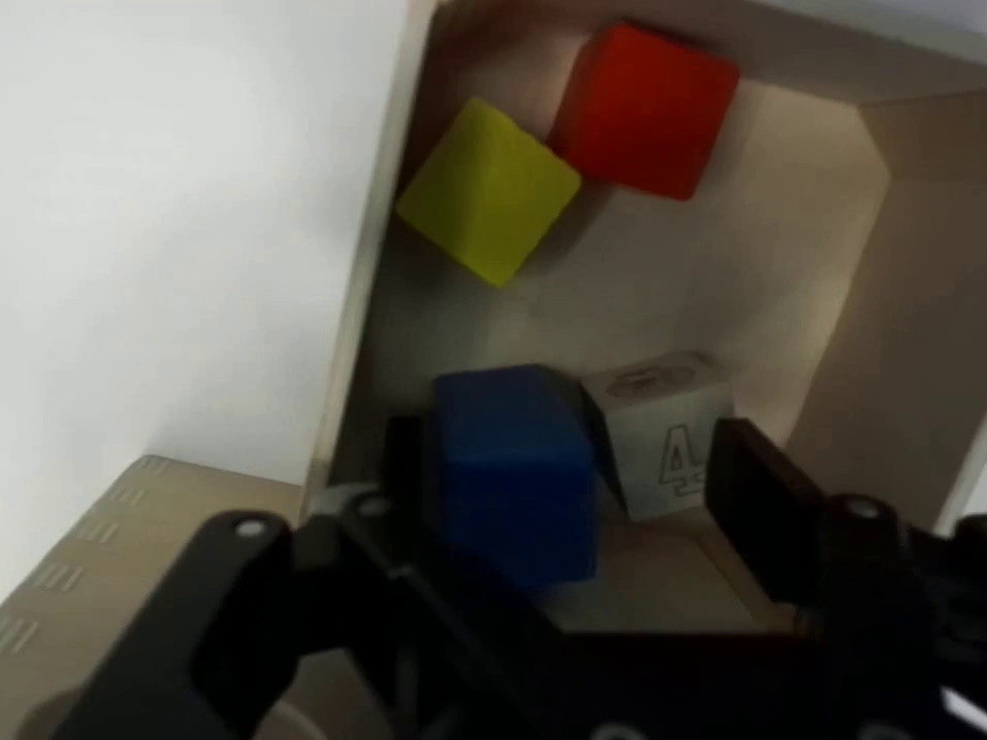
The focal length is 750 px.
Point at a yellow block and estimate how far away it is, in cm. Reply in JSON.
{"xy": [491, 193], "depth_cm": 16.2}
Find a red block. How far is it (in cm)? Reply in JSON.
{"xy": [662, 114], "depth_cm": 15.9}
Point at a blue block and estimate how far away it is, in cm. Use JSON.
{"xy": [518, 483], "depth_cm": 15.3}
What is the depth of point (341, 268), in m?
0.199
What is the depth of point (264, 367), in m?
0.206
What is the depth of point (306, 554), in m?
0.117
